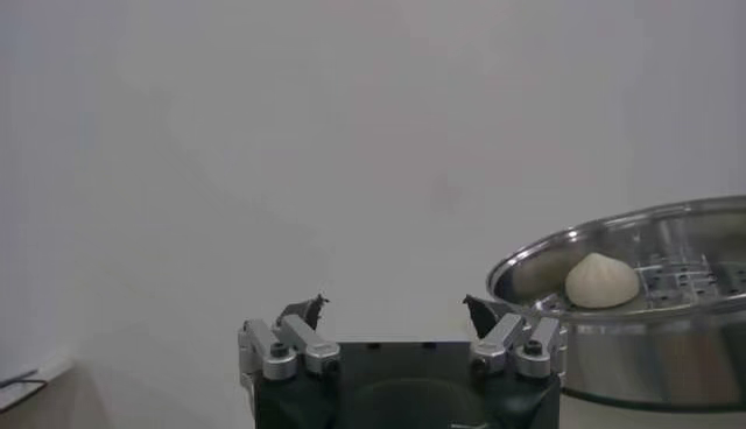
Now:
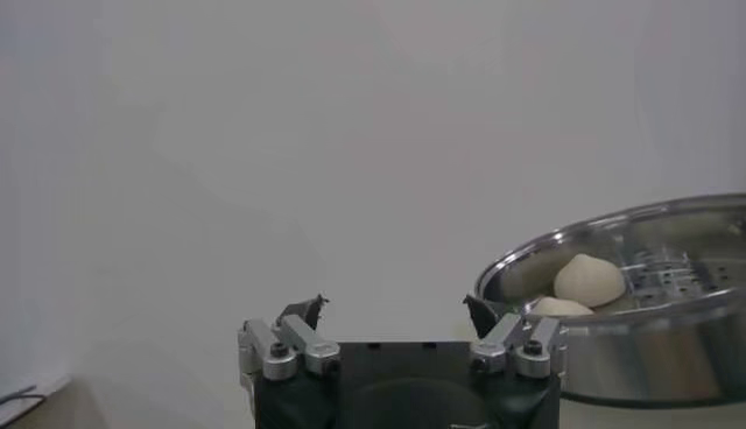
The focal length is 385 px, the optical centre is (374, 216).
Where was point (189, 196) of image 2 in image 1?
[195, 184]
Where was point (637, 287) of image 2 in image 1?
[651, 288]
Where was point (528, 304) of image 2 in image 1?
[539, 302]
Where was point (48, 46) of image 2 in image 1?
[57, 27]
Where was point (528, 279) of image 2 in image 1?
[540, 276]
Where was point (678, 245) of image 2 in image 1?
[698, 246]
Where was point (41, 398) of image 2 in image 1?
[42, 383]
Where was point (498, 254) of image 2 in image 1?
[510, 252]
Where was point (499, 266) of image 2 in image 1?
[511, 262]
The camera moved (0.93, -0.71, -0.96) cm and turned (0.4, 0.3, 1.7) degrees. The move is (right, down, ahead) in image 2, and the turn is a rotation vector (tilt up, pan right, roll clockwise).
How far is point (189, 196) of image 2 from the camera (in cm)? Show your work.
In image 1: (195, 184)
Lens distortion: small
Corrected for the turn = (195, 184) rotated by (-0.4, -0.3, -1.7) degrees = (192, 192)
Parallax in y = 192 − 196 = -4 px, too small to triangulate
Depth ≈ 63.9 cm
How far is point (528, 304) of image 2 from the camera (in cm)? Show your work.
In image 1: (539, 302)
Lens distortion: small
Corrected for the turn = (539, 302) rotated by (-0.4, -0.3, -1.7) degrees = (539, 300)
Parallax in x = 539 − 528 = 11 px
Pixels from centre = 539 − 374 = 165 px
Depth = (focal length × move right − pixels from centre × move ahead) / parallax = (385 × 0.93 − 165 × (-0.96)) / 11 = (358.05 − (-158.4)) / 11 = 516.45 / 11 = 47.0 cm
